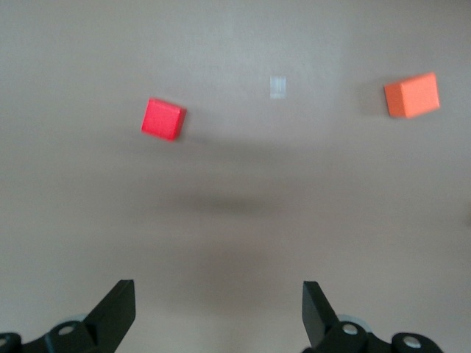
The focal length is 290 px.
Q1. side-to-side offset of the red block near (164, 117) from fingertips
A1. 3.7 inches to the left.

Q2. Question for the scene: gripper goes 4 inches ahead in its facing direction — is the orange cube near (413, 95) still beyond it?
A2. Yes.

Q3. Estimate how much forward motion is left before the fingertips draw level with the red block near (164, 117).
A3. Around 10.1 inches.

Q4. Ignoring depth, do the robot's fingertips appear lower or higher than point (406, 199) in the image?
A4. Lower.

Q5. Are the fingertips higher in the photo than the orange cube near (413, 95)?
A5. No.

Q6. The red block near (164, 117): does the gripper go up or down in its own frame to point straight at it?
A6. Up.

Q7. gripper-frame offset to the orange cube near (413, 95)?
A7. 10.2 inches to the right, 6.3 inches up, 10.0 inches forward.

